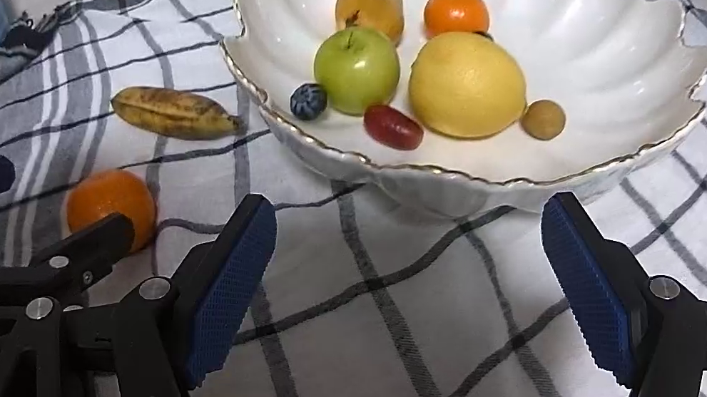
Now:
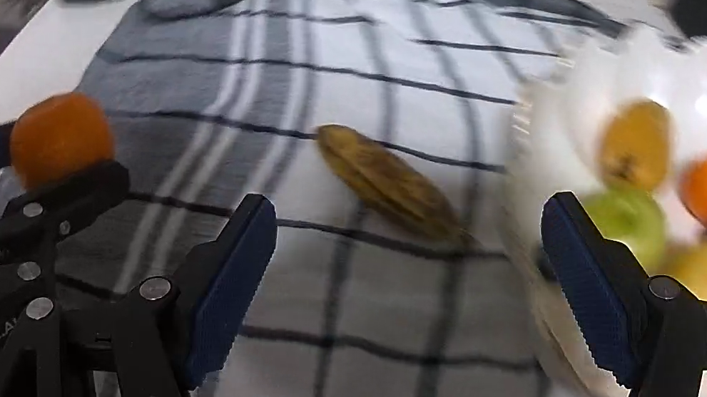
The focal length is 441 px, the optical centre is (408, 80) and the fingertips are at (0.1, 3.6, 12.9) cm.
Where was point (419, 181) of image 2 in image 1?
[188, 96]
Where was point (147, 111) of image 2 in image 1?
out of view
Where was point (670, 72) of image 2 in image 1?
out of view
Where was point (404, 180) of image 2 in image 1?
[176, 98]
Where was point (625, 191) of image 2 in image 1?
[342, 32]
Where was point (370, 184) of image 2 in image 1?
[154, 113]
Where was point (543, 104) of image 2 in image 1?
[268, 7]
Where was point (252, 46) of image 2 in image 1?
[58, 76]
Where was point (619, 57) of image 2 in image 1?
out of view
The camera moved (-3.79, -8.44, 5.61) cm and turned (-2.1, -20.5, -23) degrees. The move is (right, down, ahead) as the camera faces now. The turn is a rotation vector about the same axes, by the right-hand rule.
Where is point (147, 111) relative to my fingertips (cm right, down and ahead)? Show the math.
Match in image 1: out of view, so can't triangulate
Depth by eye ≈ 25.1 cm
Right of the camera ≈ -17.0 cm
Down from the camera ≈ 2.0 cm
From the fingertips = (right, down, depth) - fingertips = (-17.0, 2.0, 25.1) - (0.1, 3.6, 12.9) = (-17.1, -1.6, 12.2) cm
Would the fingertips close on that exact spot? no
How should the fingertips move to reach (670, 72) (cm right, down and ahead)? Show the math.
Match in image 1: out of view, so can't triangulate
Depth by eye ≈ 26.5 cm
Right of the camera ≈ 18.1 cm
Down from the camera ≈ -0.6 cm
From the fingertips = (right, down, depth) - fingertips = (18.1, -0.6, 26.5) - (0.1, 3.6, 12.9) = (18.0, -4.2, 13.6) cm
Would the fingertips close on that exact spot? no
